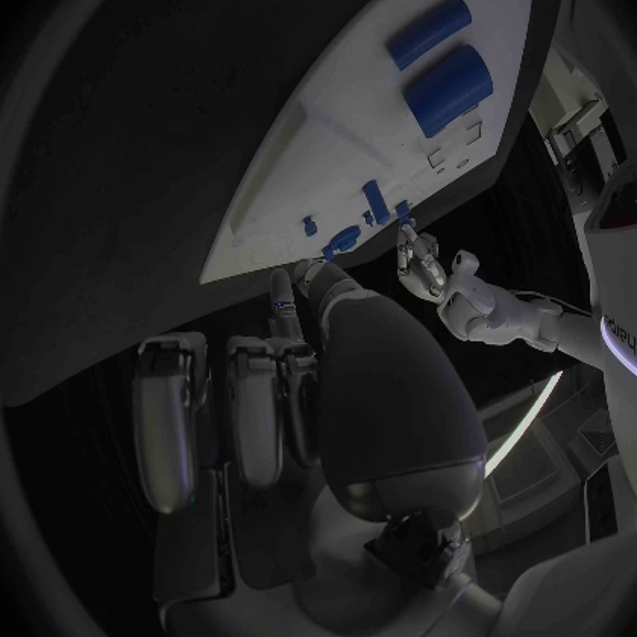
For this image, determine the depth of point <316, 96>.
0.094 metres or so.
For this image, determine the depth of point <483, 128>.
0.159 metres or so.
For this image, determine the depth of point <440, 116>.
0.098 metres or so.
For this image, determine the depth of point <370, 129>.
0.137 metres or so.
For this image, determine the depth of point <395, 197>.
0.285 metres or so.
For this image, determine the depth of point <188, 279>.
0.232 metres or so.
